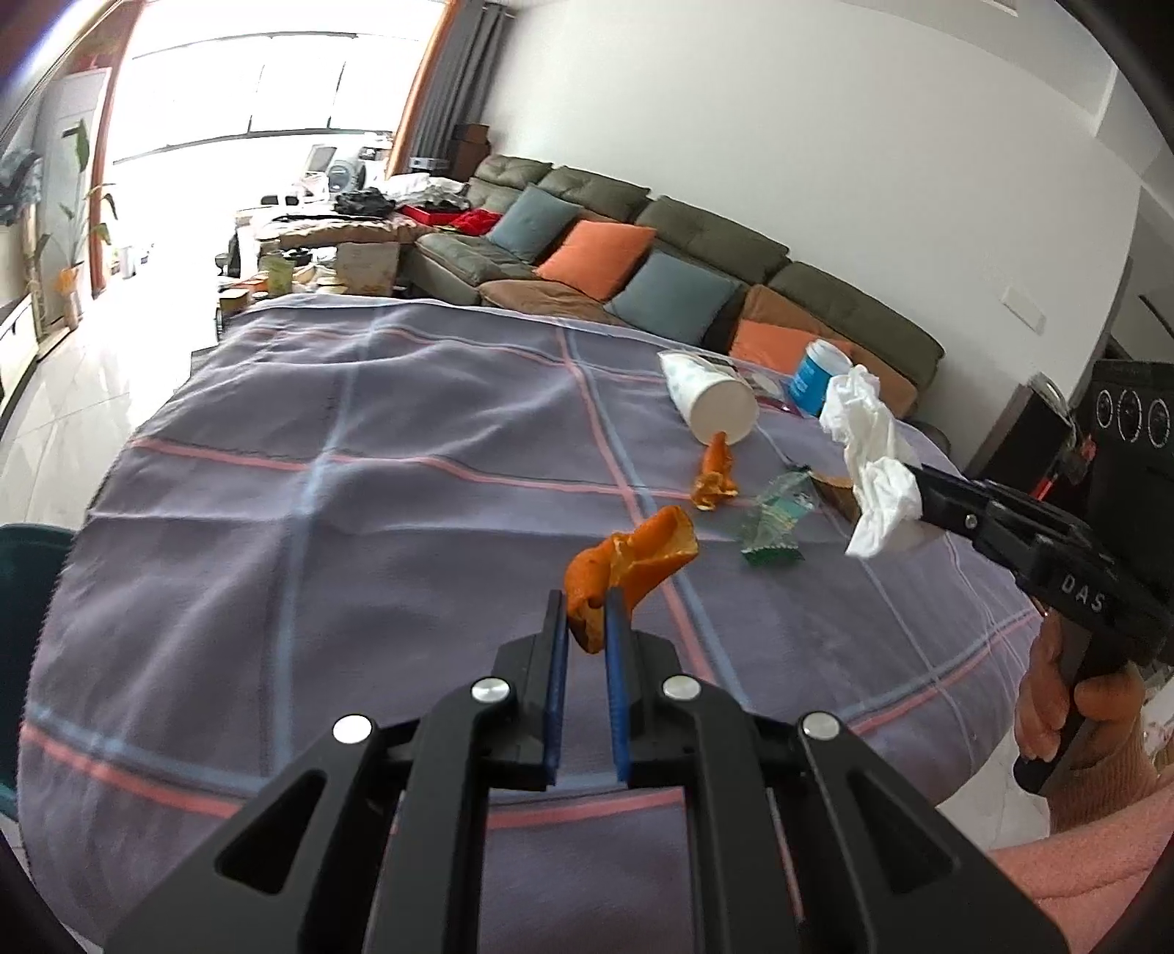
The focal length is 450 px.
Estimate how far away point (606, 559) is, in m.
0.130
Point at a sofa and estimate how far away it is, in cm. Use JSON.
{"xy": [660, 243], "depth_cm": 167.1}
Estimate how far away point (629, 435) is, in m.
0.292
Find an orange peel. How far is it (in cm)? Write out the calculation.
Location: (630, 561)
Edges: (598, 543), (648, 595)
Apparent size = √((648 - 598)² + (595 - 543)²) = 72 px
True size ≈ 2.2 cm
Distance = focal length · true size / apparent size = 450 · 2.2 / 72 = 13.8 cm
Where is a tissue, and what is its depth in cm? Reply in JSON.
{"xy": [869, 461], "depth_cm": 14.4}
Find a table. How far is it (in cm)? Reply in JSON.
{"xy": [330, 514], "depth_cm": 16.1}
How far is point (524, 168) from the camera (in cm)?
216.1
